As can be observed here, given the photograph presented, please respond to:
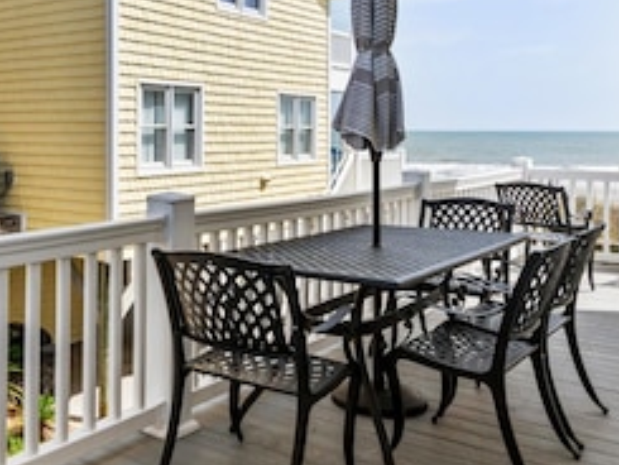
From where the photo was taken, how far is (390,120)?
348 centimetres

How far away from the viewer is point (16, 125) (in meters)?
9.51

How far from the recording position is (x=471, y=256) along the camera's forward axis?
3.51 m

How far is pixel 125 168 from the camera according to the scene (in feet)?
29.6

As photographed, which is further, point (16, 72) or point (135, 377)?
point (16, 72)

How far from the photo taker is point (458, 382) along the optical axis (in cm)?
408

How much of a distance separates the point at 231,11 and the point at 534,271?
27.7 ft

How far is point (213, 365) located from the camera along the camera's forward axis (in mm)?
2841

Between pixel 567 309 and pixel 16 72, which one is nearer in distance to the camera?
pixel 567 309

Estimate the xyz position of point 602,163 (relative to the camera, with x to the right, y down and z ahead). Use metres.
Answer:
(13.61, -3.60, 40.35)

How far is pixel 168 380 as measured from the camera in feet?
10.9

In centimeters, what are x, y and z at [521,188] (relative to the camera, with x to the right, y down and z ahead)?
(149, -36, 606)

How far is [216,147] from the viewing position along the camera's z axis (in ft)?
34.3

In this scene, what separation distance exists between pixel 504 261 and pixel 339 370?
228cm

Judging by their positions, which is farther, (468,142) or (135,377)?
(468,142)

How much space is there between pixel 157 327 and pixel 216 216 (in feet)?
1.78

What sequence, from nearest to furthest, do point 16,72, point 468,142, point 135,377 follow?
point 135,377 → point 16,72 → point 468,142

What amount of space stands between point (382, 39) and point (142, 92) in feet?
20.7

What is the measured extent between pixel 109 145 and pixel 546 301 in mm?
6638

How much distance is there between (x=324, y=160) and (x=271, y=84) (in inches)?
74.7

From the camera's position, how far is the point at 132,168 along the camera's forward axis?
29.9 ft

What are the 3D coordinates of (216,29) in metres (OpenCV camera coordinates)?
(-1.27, -2.78, 10.23)

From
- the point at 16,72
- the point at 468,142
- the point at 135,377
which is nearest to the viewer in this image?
the point at 135,377
